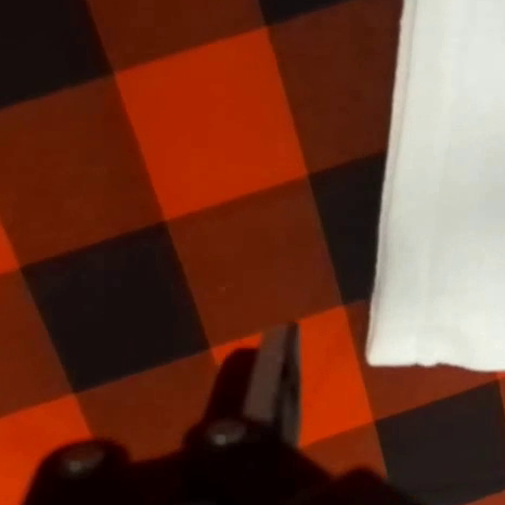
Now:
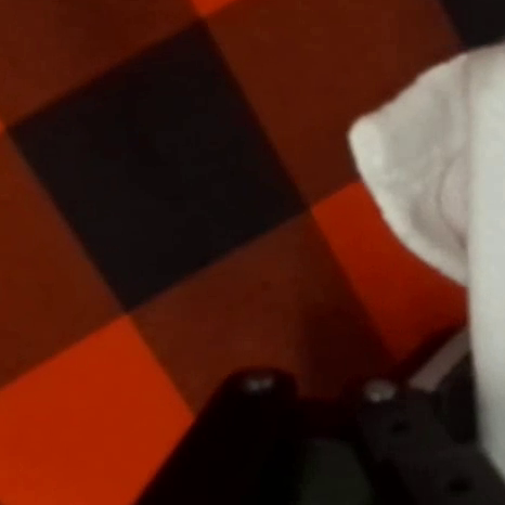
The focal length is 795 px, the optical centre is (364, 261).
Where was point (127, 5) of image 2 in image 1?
out of view
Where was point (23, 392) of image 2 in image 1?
[170, 74]
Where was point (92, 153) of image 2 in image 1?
out of view
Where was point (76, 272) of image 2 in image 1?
out of view
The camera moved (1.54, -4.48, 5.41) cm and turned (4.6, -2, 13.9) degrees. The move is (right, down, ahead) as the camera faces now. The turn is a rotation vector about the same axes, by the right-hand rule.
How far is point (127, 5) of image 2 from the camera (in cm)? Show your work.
In image 1: out of view, so can't triangulate
Depth ≈ 14.4 cm
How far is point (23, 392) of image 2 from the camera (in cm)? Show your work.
In image 1: (170, 74)
Lens distortion: small
Corrected for the turn = (170, 74) rotated by (-4.6, 2, -13.9) degrees = (171, 188)
Parallax in y = 188 - 392 = -204 px
Pixels from centre = 188 - 261 = -73 px
Depth = (focal length * move down - pixels from centre * move ahead) / parallax = (795 * (-4.48) - (-73) * 5.41) / (-204) = (-3561.6 - (-394.93)) / (-204) = -3166.67 / (-204) = 15.5 cm
